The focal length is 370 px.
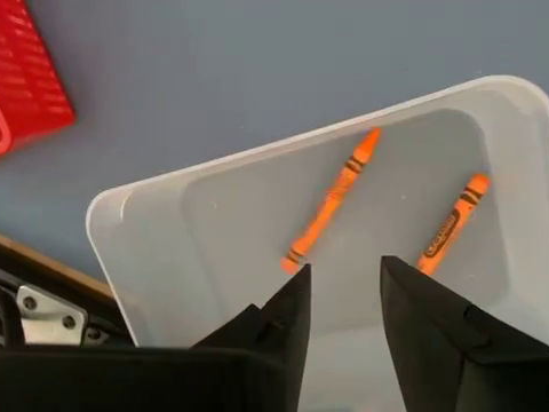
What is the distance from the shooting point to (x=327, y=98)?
19.1 centimetres

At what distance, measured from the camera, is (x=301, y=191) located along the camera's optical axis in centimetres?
20.7

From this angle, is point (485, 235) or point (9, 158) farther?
point (9, 158)

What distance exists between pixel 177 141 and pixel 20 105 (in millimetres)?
77

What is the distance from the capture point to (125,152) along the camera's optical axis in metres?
0.234

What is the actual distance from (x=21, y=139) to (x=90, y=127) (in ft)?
0.161

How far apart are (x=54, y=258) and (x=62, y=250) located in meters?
0.011

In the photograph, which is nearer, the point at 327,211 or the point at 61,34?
the point at 327,211

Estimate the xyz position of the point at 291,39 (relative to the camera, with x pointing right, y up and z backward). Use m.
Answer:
(0.009, 0.085, -0.189)

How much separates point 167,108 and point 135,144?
3.2 cm

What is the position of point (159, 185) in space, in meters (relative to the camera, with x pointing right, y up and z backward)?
(-0.068, 0.012, -0.225)

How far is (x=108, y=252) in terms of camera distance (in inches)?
6.86

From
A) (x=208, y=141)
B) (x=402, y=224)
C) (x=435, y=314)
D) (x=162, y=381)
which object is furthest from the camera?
(x=208, y=141)

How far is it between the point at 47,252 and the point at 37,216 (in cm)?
2.7

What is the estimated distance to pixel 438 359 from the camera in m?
0.065

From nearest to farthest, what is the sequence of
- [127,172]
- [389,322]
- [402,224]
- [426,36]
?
[389,322], [426,36], [402,224], [127,172]

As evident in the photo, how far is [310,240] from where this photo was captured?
0.212 meters

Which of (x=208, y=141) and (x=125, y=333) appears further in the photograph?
(x=125, y=333)

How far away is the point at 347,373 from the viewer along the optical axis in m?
0.231

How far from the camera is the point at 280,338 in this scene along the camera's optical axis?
0.061 metres

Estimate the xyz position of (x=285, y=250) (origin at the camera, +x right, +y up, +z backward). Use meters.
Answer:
(0.007, -0.026, -0.220)

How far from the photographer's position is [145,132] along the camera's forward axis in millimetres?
226
